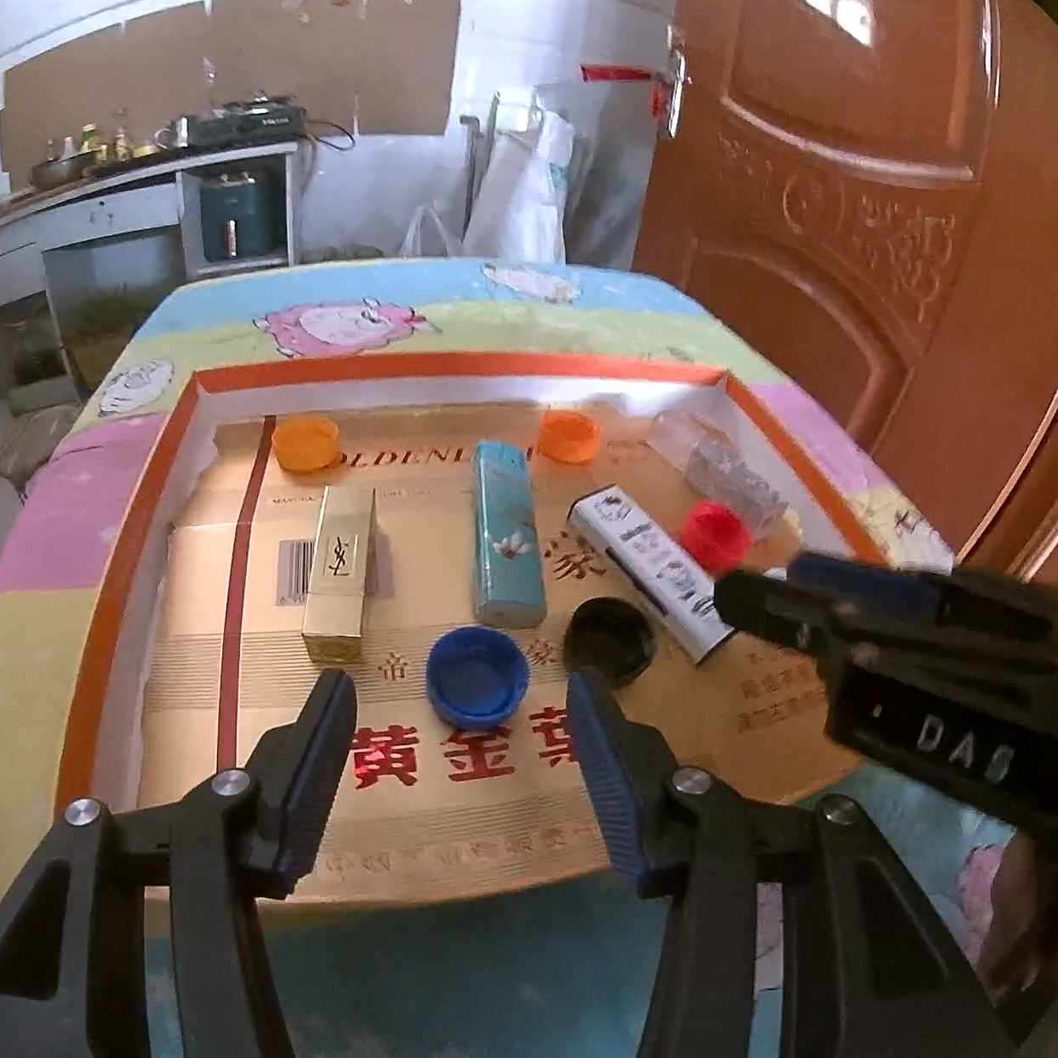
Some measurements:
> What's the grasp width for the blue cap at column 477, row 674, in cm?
Roughly 3.1 cm
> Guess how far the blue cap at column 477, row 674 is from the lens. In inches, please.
Roughly 6.0 in
